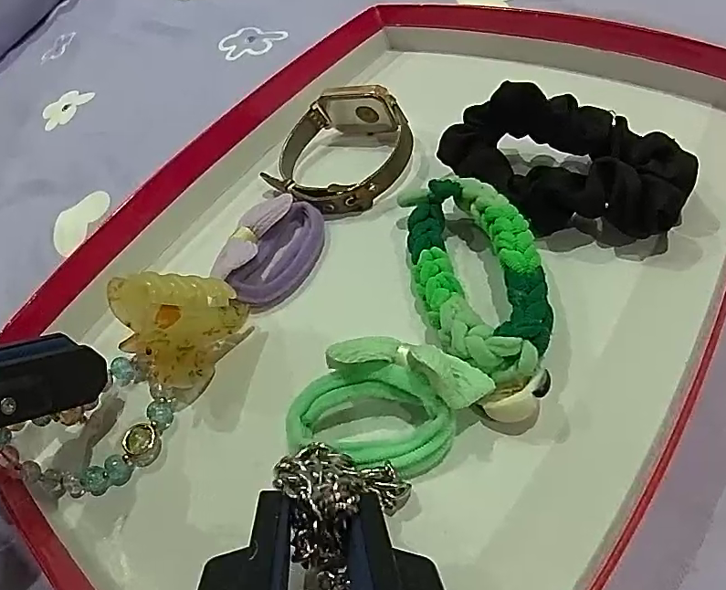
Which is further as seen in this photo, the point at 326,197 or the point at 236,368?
the point at 326,197

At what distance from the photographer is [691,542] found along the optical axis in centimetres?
10.6

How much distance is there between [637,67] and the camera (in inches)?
8.41

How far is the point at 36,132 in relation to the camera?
13.25 inches

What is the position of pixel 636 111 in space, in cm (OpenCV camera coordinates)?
(11.5, -7.9, 20.8)

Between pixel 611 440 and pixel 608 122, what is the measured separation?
0.109 meters

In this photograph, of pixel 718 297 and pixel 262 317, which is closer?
pixel 718 297

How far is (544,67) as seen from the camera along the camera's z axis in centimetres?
24.5

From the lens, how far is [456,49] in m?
0.272

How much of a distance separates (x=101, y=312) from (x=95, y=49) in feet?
0.975

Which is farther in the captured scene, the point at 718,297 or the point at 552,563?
the point at 718,297

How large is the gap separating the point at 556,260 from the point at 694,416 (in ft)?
0.214

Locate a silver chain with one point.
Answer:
(332, 486)

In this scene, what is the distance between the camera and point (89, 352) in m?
0.161

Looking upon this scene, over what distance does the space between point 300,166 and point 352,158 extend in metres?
0.023

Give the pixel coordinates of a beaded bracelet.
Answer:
[104, 449]

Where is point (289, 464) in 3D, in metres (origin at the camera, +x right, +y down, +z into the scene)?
(-0.018, 0.042, 0.134)

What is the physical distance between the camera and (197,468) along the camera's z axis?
0.512ft

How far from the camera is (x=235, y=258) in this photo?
193 mm
